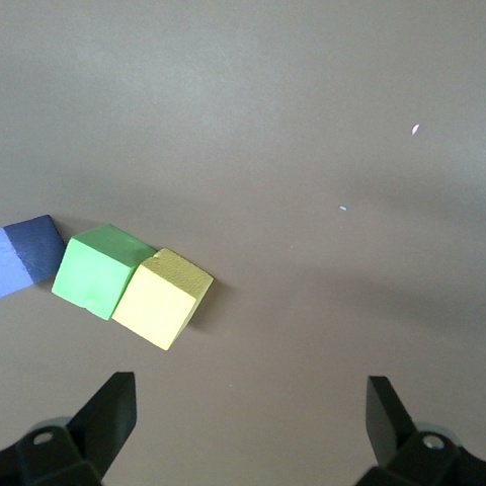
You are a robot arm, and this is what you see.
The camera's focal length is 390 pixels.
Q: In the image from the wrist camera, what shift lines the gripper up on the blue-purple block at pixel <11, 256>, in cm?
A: left 23.3 centimetres, up 3.7 centimetres
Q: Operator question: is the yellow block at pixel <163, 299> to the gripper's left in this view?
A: yes
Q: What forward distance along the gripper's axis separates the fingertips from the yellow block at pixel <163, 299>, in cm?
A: about 18.5 centimetres
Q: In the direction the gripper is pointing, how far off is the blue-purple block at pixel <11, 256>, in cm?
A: about 19.6 centimetres
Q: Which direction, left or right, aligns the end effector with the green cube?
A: left
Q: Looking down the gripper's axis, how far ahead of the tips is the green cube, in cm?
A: about 18.7 centimetres
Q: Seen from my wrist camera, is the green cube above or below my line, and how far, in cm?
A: up 2.6 centimetres
